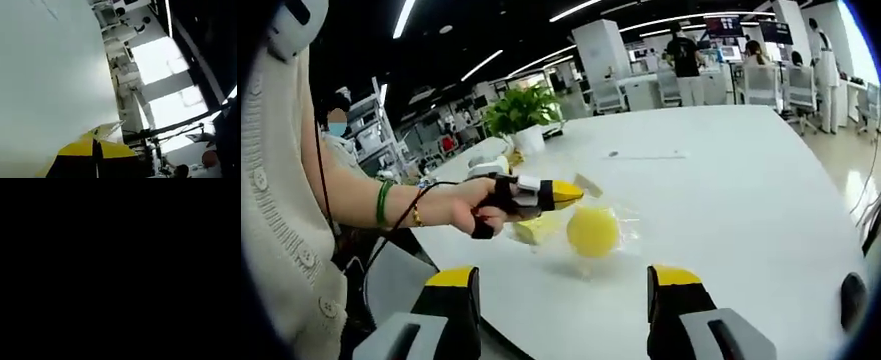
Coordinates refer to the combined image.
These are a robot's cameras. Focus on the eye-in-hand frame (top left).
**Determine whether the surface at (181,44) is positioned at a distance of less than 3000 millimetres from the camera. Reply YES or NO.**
NO.

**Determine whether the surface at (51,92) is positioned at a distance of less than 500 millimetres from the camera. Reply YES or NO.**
YES.

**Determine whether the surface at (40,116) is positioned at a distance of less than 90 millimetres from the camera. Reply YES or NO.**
NO.

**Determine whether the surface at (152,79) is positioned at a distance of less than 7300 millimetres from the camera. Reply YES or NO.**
YES.

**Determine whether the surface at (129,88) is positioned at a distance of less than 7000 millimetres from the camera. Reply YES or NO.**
YES.

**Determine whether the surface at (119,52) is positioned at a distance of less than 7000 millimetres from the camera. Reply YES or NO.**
YES.

